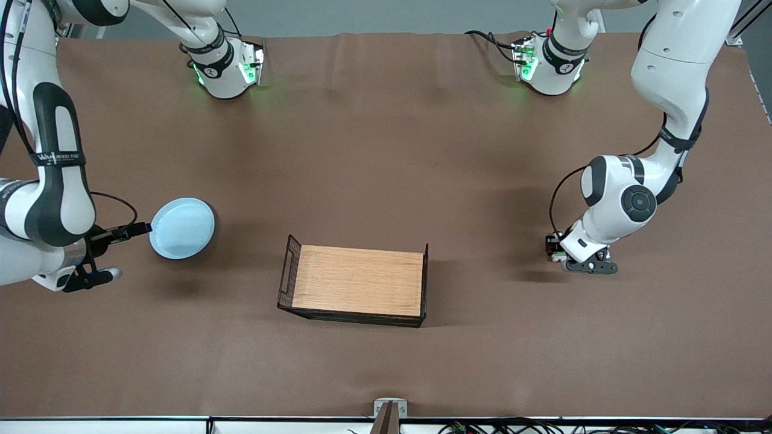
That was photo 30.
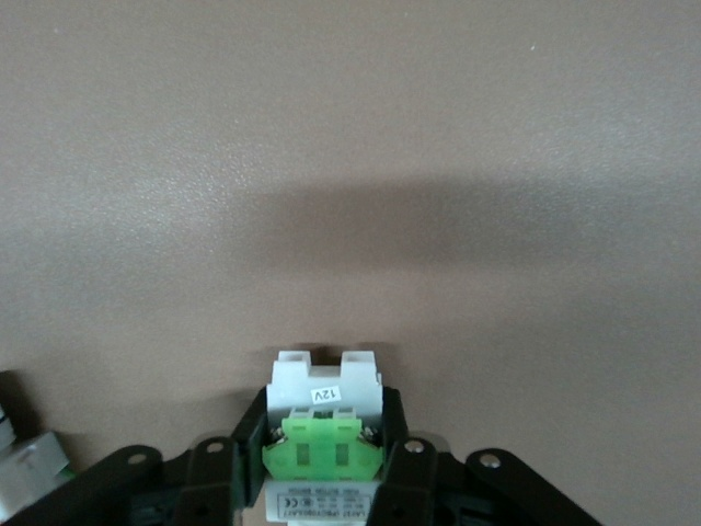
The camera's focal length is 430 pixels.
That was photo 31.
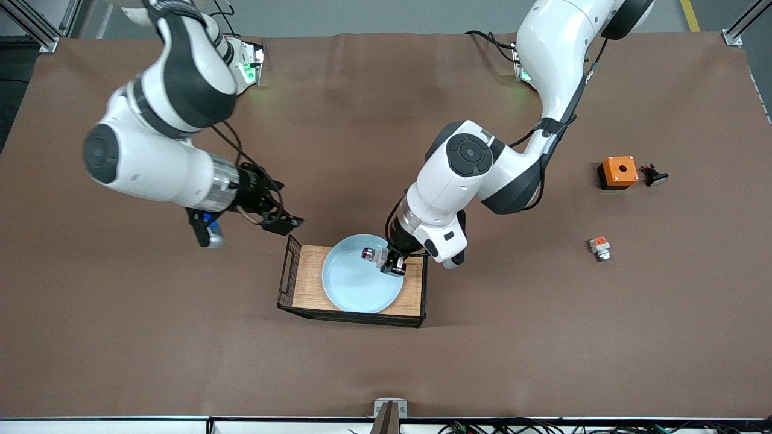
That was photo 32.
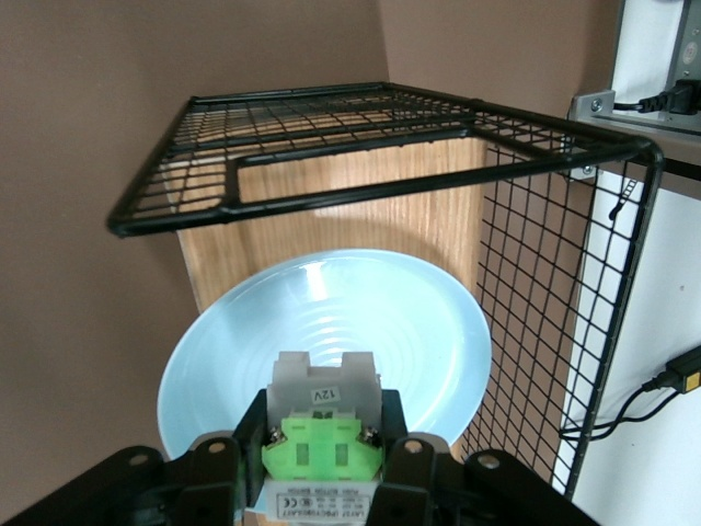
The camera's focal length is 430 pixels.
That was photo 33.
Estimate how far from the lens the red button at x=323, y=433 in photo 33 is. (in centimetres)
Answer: Roughly 13.0cm from the viewpoint.
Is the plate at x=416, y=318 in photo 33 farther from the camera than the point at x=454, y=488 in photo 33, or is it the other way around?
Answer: The farther one is the plate at x=416, y=318 in photo 33.
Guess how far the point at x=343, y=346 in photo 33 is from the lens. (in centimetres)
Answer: Estimated at 23.2cm.
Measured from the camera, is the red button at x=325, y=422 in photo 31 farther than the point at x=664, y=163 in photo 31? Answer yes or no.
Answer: no
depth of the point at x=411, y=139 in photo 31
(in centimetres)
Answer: That's 14.7cm.
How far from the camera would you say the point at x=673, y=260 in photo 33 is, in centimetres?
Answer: I'd say 52.8cm.
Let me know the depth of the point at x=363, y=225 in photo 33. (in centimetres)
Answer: 21.1cm.
